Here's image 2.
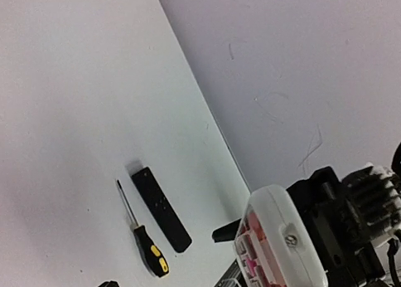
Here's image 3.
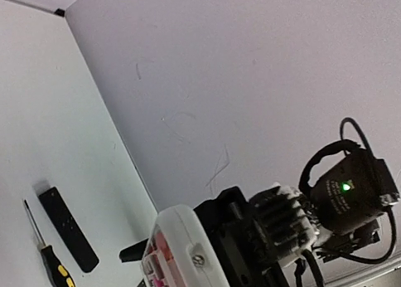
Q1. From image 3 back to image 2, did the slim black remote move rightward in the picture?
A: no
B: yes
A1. B: yes

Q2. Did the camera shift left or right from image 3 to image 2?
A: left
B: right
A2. A: left

